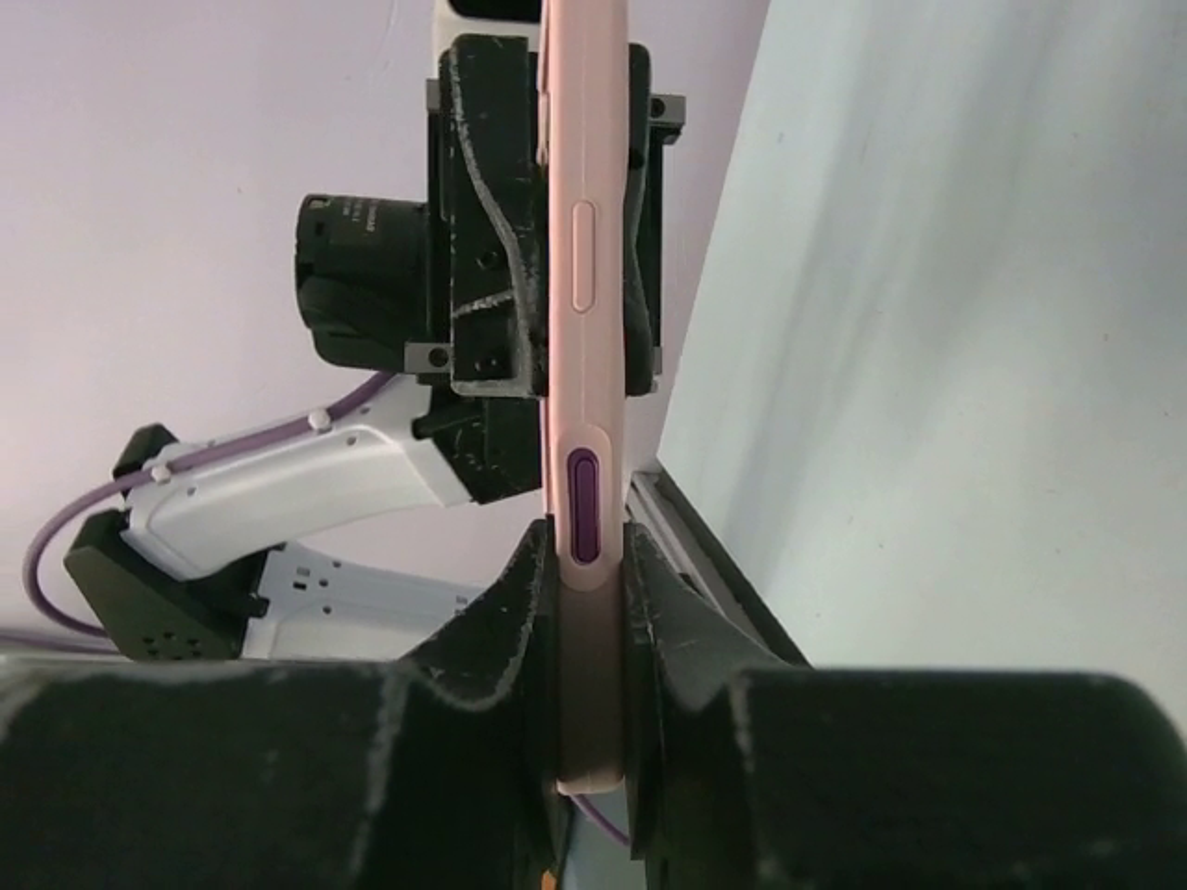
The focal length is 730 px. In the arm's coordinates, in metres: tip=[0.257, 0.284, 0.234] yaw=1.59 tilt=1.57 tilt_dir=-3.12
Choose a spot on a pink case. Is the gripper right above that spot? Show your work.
Pink case: at (583, 32)
Going straight down, the gripper lands: right of the picture
Offset right in the picture ≈ 0.074 m (measured parallel to the ground, though from here the point appears left of the landing spot)
Offset up in the picture ≈ 0.047 m
Picture right, in the arm's axes = (cos(yaw), sin(yaw)) = (cos(1.59), sin(1.59)) = (-0.019, 1.000)
Picture up, in the arm's axes = (-sin(yaw), cos(yaw)) = (-1.000, -0.019)
Move = offset right × picture right + offset up × picture up = 0.074 × (-0.019, 1.000) + 0.047 × (-1.000, -0.019) = (-0.048, 0.073) m
New position = tip + move = (0.257, 0.284) + (-0.048, 0.073) = (0.209, 0.357) m
Length of the move = √((-0.048)² + 0.073²) = 0.087 m
Lined up (within 0.02 m)? 0.087 ≥ 0.02, so no
